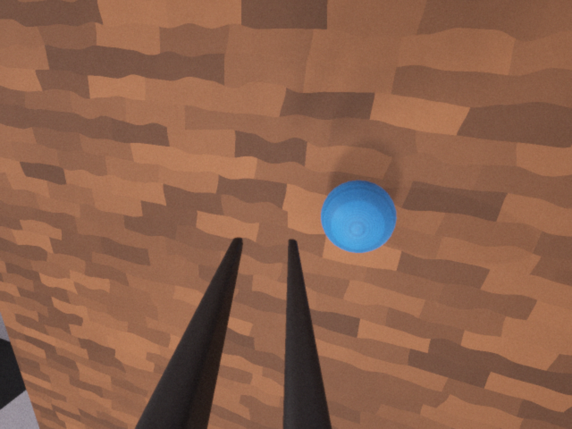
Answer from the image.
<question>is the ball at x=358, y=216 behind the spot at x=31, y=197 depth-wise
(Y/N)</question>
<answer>N</answer>
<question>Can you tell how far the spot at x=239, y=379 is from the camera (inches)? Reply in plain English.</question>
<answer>The z-distance from the camera to the spot at x=239, y=379 is 9.9 inches.</answer>
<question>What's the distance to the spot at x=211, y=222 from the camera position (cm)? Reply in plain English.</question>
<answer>From the viewpoint of this photo, the spot at x=211, y=222 is 20.5 centimeters away.</answer>
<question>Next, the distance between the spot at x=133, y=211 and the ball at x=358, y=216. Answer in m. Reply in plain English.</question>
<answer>The direct distance between the spot at x=133, y=211 and the ball at x=358, y=216 works out to 0.194 meters.</answer>
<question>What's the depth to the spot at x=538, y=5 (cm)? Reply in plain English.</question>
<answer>The spot at x=538, y=5 has a depth from the camera of 12.0 centimeters.</answer>
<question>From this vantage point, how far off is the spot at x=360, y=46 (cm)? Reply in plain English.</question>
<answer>In this image, the depth of the spot at x=360, y=46 is roughly 14.3 centimeters.</answer>
